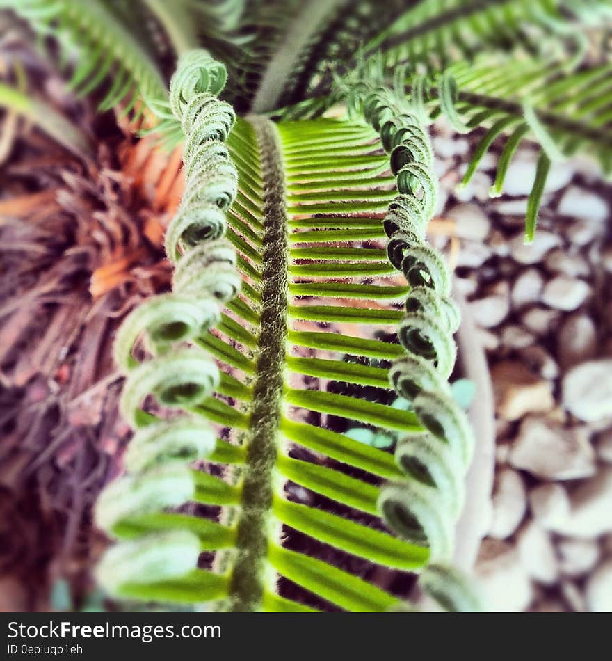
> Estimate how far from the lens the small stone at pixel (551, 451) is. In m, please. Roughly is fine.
From the lens, the small stone at pixel (551, 451) is about 0.44 metres away.
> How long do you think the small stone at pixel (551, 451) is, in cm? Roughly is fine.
Judging from the image, the small stone at pixel (551, 451) is about 4 centimetres long.
